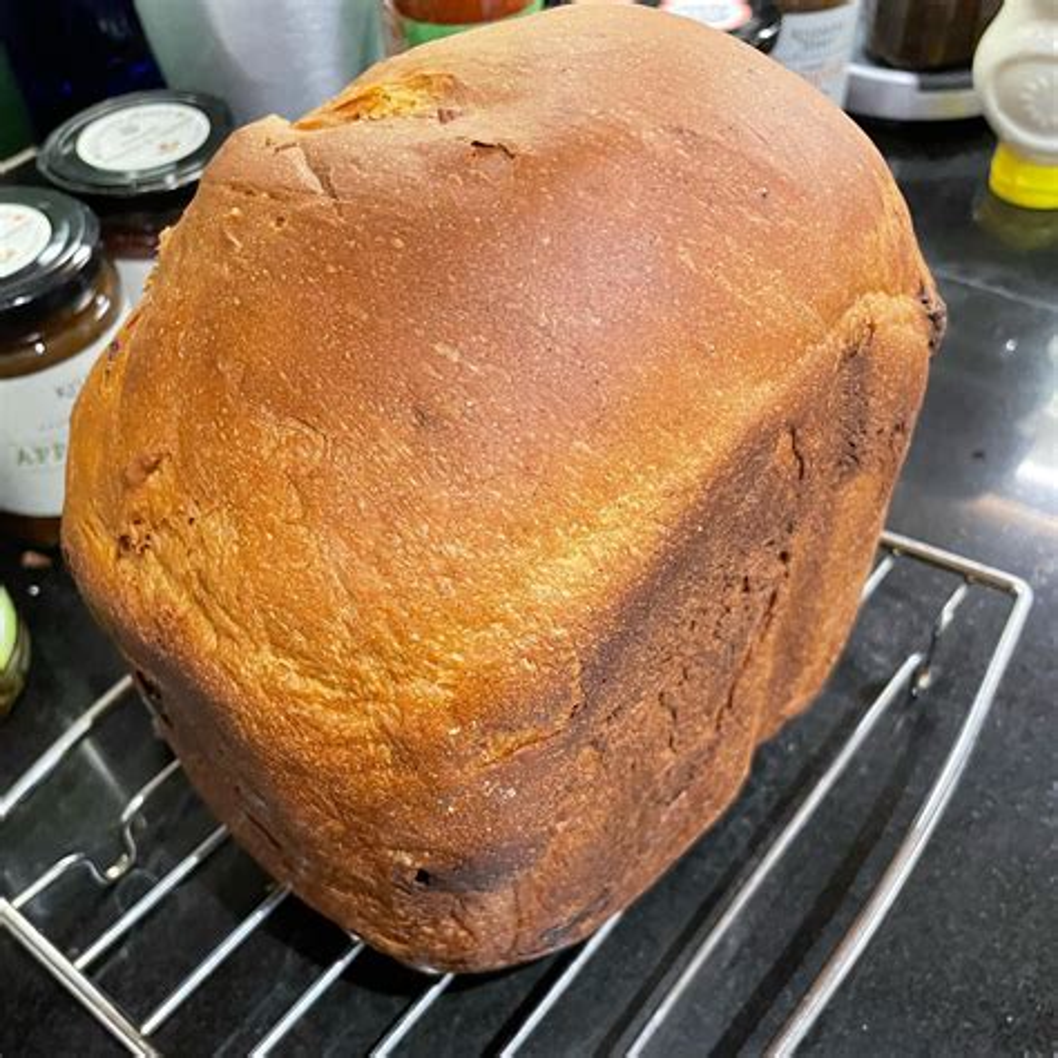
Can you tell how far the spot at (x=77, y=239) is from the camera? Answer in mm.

523 mm.

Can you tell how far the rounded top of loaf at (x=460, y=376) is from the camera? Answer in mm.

384 mm.

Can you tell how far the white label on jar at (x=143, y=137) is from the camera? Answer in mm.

580 mm.

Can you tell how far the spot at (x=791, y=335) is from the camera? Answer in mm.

408 mm.

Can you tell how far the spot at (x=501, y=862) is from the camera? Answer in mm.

404 mm.

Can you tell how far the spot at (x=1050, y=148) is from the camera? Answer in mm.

682 mm.

